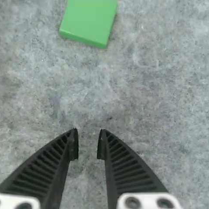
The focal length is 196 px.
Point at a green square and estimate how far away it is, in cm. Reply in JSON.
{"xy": [89, 19], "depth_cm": 14.3}
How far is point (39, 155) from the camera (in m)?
0.100
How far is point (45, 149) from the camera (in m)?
0.104
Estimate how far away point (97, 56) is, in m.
0.152
